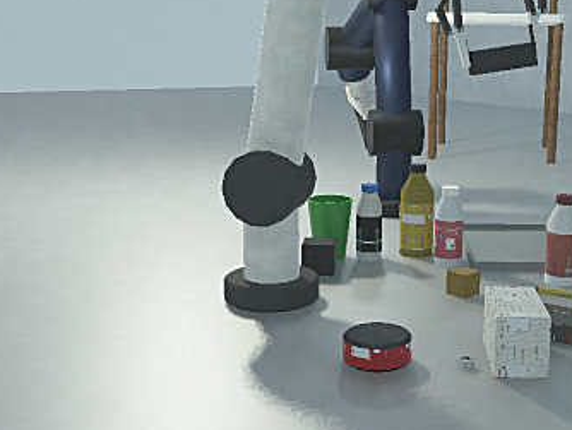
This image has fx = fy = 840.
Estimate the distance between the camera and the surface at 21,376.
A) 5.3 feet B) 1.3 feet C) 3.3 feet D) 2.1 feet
C
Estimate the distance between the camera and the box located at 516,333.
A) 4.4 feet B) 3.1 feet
B
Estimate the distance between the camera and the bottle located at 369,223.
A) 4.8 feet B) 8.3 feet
A
